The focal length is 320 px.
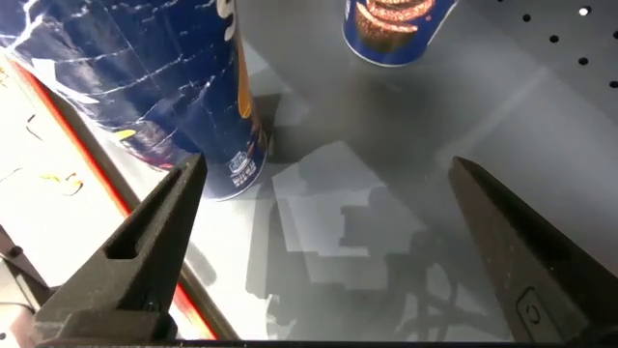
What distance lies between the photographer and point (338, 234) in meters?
0.200

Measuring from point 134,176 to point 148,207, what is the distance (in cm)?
13.2

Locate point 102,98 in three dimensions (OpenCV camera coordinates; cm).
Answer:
(-6.1, -2.3, 9.2)

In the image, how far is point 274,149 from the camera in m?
0.218

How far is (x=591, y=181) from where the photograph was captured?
0.694ft

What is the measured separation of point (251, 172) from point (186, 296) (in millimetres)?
79

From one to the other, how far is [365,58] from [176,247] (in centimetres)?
20.0

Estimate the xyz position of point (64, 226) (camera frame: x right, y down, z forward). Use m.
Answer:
(-0.147, 0.031, 0.188)

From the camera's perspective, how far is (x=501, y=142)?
0.219m

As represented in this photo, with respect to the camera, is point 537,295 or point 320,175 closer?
point 537,295

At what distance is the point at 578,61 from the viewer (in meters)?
0.219

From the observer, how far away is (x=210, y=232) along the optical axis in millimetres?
200

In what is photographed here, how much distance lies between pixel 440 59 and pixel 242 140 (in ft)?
0.570

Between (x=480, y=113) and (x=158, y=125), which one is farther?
(x=480, y=113)

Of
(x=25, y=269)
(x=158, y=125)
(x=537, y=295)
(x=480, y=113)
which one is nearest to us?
(x=537, y=295)

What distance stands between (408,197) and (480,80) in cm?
10.9

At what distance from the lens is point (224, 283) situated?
0.191m

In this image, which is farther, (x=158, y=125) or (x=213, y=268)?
(x=213, y=268)

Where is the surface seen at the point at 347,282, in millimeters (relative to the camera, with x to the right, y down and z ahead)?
(23, 66, 191)

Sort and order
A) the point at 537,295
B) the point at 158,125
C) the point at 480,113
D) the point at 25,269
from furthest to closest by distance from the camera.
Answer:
the point at 480,113 → the point at 25,269 → the point at 158,125 → the point at 537,295

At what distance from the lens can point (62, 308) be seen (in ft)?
0.207

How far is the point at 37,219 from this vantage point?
190mm

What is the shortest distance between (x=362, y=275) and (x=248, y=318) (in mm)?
72
